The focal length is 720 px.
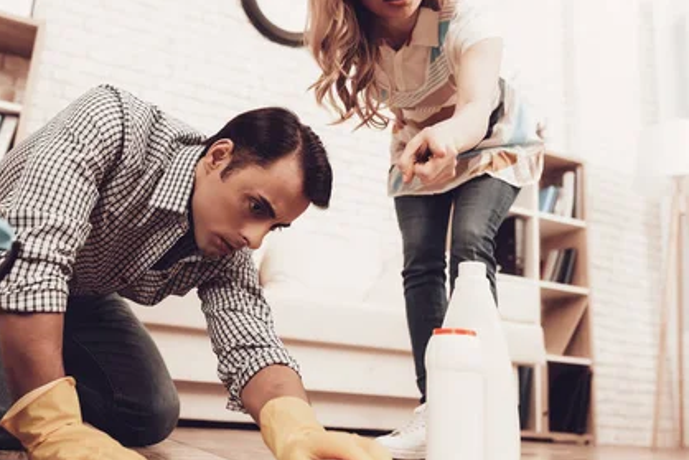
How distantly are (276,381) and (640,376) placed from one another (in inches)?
130

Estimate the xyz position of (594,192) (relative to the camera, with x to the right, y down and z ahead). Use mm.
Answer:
(1376, -211, 3967)

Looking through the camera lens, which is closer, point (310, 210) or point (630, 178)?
point (310, 210)

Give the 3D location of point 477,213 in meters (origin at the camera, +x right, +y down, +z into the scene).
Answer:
(0.26, -0.03, 1.41)

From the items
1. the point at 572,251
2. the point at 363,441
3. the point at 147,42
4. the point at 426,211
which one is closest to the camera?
the point at 363,441

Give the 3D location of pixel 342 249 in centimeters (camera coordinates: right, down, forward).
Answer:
(-1, 8, 296)

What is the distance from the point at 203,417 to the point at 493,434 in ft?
4.95

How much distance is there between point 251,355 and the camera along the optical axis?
112cm

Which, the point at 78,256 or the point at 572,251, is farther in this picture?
the point at 572,251

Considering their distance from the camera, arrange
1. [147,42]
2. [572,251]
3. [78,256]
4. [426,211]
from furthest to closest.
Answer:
[572,251], [147,42], [426,211], [78,256]

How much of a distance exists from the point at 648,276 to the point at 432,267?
2932mm

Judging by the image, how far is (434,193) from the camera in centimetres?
152

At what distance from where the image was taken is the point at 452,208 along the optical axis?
5.06 ft

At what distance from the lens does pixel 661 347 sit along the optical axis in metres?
3.35

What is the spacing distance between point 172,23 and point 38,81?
0.63 meters

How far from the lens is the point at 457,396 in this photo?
0.87 meters

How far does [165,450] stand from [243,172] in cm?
62

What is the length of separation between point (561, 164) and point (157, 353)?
2.70 meters

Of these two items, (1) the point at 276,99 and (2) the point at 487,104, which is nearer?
(2) the point at 487,104

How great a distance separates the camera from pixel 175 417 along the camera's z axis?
148cm

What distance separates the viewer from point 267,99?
326cm

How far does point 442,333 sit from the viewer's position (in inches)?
34.6

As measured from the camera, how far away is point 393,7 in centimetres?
137
